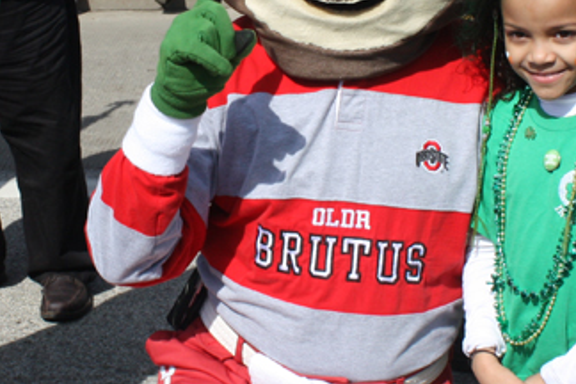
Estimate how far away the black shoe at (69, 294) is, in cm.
338.7
